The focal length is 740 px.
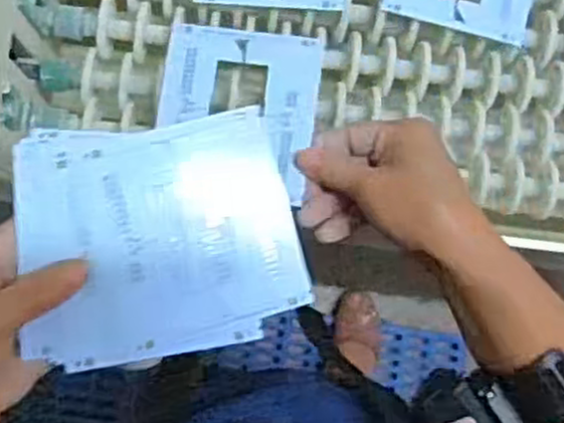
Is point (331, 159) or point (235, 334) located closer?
point (235, 334)

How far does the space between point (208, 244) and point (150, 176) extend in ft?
0.152

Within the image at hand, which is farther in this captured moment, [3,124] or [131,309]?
[3,124]

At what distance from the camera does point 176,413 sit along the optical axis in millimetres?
457

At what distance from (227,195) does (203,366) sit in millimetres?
135

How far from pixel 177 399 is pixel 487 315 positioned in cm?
19.3

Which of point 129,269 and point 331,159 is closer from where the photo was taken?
point 129,269

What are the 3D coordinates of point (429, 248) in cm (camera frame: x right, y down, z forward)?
(8.3, 2.1, 42.3)

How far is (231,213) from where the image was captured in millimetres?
391

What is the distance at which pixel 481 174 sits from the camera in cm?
51.1

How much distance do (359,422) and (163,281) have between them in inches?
6.14

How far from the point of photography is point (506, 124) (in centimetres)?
52.6

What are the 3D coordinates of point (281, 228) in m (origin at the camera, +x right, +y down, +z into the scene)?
(-0.001, 0.009, 0.392)

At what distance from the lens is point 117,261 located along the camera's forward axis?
377mm

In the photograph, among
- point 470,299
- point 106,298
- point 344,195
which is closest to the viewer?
point 106,298

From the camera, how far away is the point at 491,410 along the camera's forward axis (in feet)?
1.401

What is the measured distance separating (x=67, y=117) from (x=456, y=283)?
0.269m

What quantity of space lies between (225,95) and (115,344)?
192 millimetres

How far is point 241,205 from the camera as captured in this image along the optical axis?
0.392 meters

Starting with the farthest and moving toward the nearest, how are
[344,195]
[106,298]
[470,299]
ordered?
[344,195] > [470,299] > [106,298]

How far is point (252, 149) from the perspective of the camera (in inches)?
15.46

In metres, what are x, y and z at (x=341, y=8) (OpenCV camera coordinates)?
(0.040, -0.137, 0.497)

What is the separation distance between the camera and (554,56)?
52.0 cm
